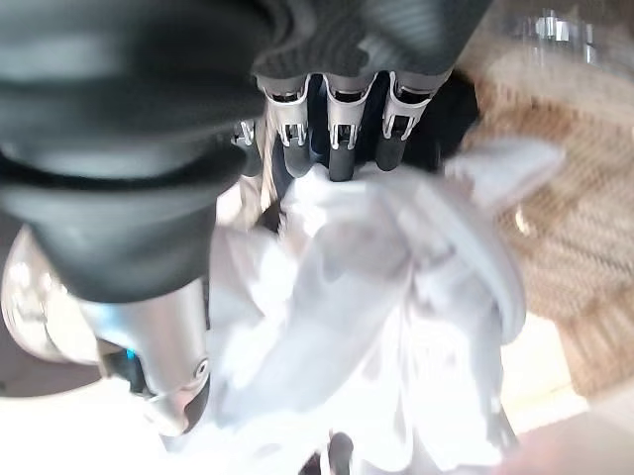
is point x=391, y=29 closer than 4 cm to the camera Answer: no
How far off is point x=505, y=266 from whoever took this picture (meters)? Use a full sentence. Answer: Measured from the camera, point x=505, y=266 is 0.127 m away.
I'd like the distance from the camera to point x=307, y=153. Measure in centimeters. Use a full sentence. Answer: From where the picture was taken, point x=307, y=153 is about 14.8 cm away.
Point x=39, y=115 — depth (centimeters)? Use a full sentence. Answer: Along the camera's viewing axis, point x=39, y=115 is 4.0 cm out.
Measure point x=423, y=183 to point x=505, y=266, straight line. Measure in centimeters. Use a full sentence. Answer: The actual distance between point x=423, y=183 and point x=505, y=266 is close to 4.7 cm.
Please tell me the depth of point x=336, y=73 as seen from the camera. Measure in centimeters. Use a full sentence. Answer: In camera coordinates, point x=336, y=73 has a depth of 8.2 cm.
